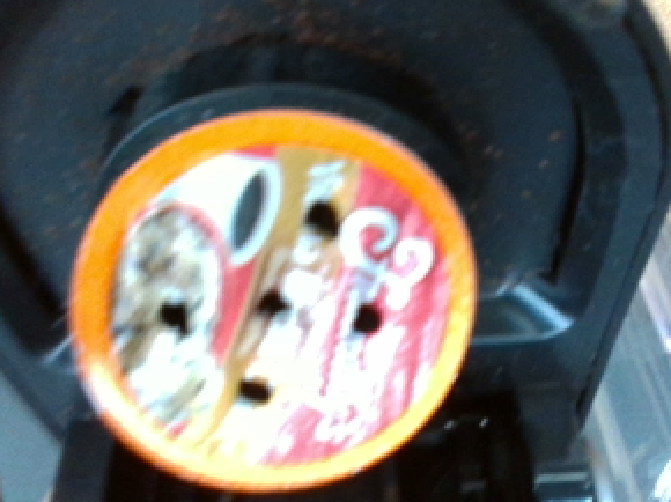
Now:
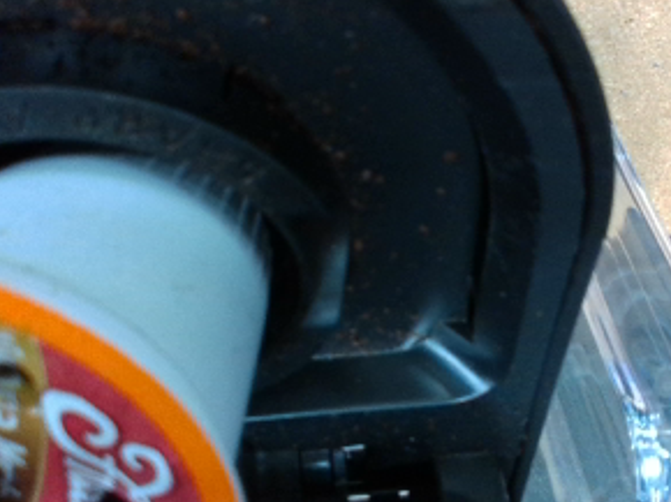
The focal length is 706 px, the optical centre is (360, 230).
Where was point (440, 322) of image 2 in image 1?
[529, 272]
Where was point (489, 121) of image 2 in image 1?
[593, 110]
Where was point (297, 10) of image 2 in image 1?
[458, 28]
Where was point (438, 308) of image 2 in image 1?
[528, 260]
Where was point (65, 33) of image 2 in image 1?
[294, 44]
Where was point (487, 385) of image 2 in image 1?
[566, 323]
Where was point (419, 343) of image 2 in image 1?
[510, 290]
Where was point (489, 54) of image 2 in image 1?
[603, 62]
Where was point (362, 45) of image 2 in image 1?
[501, 53]
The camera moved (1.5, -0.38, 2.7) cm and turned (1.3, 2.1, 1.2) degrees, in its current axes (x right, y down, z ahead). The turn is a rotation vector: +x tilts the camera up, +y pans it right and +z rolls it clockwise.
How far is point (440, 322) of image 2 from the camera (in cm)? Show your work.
Match in image 1: (529, 272)
Lens distortion: small
Corrected for the turn = (529, 272) rotated by (-1.3, -2.1, -1.2) degrees = (503, 284)
Shift in x = 503 − 440 = 63 px
Pixels from centre = 503 − 360 = 143 px
Depth = (focal length × move right − pixels from centre × move ahead) / shift = (706 × 1.5 − 143 × 2.7) / 63 = (1059 − 386.1) / 63 = 672.9 / 63 = 10.7 cm
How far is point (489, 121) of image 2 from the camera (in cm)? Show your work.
Match in image 1: (593, 110)
Lens distortion: small
Corrected for the turn = (593, 110) rotated by (-1.3, -2.1, -1.2) degrees = (562, 123)
Shift in x = 562 − 489 = 73 px
Pixels from centre = 562 − 360 = 202 px
Depth = (focal length × move right − pixels from centre × move ahead) / shift = (706 × 1.5 − 202 × 2.7) / 73 = (1059 − 545.4) / 73 = 513.6 / 73 = 7.0 cm
